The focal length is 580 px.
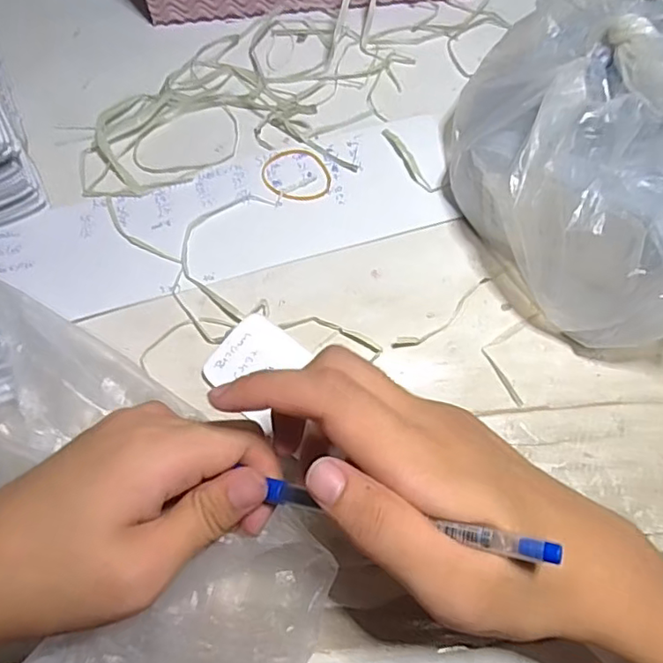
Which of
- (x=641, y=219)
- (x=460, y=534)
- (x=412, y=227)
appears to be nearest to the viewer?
(x=460, y=534)

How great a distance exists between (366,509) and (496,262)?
0.23 metres

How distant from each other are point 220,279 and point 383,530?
8.47 inches

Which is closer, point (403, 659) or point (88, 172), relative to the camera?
point (403, 659)

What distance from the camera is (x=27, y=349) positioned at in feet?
1.01

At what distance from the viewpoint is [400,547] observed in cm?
19.3

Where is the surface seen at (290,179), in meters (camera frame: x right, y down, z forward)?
(-0.028, -0.105, 0.396)

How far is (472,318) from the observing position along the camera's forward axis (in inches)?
14.12

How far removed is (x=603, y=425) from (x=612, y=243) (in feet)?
0.36

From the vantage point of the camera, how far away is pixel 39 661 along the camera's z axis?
0.792 ft

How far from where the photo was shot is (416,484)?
201mm

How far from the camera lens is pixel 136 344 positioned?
13.66 inches

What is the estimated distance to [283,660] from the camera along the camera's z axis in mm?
258

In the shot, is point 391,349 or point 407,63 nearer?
point 391,349

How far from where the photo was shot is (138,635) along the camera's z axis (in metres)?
0.24

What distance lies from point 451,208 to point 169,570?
0.28 m

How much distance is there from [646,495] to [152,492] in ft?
0.87

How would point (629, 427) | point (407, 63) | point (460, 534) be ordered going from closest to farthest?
point (460, 534) < point (629, 427) < point (407, 63)

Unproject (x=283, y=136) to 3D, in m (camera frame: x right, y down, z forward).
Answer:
(-0.034, -0.140, 0.413)

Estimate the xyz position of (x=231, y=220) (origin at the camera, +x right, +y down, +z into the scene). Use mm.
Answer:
(-66, -73, 383)

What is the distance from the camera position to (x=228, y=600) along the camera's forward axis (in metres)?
0.28

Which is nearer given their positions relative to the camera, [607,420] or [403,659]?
[403,659]

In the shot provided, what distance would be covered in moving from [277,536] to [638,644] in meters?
0.15
